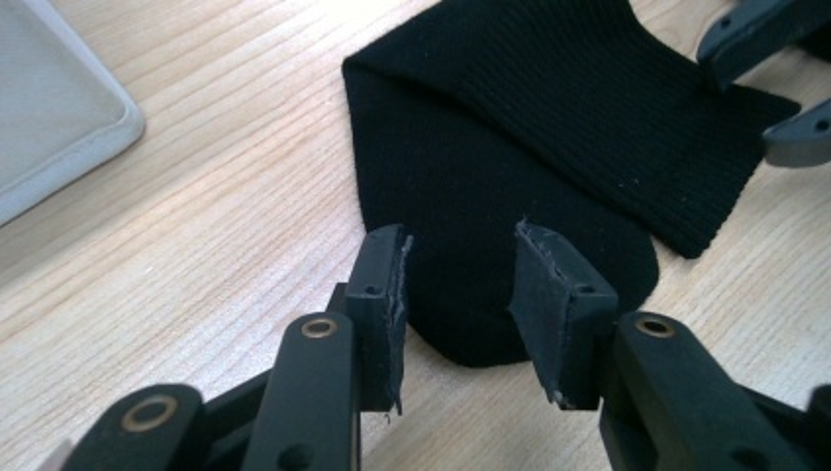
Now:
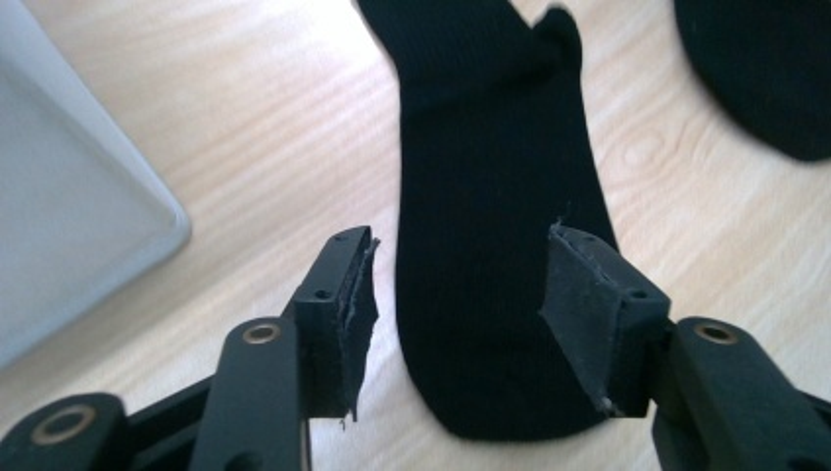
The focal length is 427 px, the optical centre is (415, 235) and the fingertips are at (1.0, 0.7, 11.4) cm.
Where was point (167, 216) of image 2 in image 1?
[115, 107]
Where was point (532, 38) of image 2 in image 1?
out of view
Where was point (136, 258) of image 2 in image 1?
[79, 151]
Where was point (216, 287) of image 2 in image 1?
[173, 188]
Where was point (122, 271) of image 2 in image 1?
[63, 166]
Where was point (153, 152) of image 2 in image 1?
[101, 43]
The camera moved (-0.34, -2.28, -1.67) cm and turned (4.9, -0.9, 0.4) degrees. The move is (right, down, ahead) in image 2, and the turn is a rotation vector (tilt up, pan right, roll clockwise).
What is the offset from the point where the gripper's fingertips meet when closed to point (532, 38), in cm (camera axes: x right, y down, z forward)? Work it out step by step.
Same point in image 1: out of view, so can't triangulate
Estimated depth ≈ 21.4 cm
Right of the camera = (x - centre x) · depth / focal length = (532 - 415) · 21.4 / 427 = 5.9 cm
Down from the camera = (y - centre y) · depth / focal length = (38 - 235) · 21.4 / 427 = -9.9 cm
From the fingertips = (right, down, depth) - fingertips = (5.9, -9.9, 21.4) - (1.0, 0.7, 11.4) = (4.9, -10.6, 10.0) cm
Between the fingers? no
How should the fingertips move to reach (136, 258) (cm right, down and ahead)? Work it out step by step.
Same point in image 1: (79, 151)
Lens distortion: small
Without the rotation = (79, 151) rotated by (-4.9, 0.9, -0.4) degrees = (93, 191)
Shift in y = 191 - 258 = -67 px
Pixels from centre = 191 - 235 = -44 px
Depth = (focal length · move down - pixels from centre · move ahead) / shift = (427 · (-2.28) - (-44) · (-1.67)) / (-67) = (-973.56 - 73.48) / (-67) = -1047.04 / (-67) = 15.6 cm
Right of the camera = (x - centre x) · depth / focal length = (136 - 415) · 15.6 / 427 = -10.2 cm
Down from the camera = (y - centre y) · depth / focal length = (258 - 235) · 15.6 / 427 = 0.8 cm
From the fingertips = (right, down, depth) - fingertips = (-10.2, 0.8, 15.6) - (1.0, 0.7, 11.4) = (-11.2, 0.1, 4.2) cm
Between the fingers? no
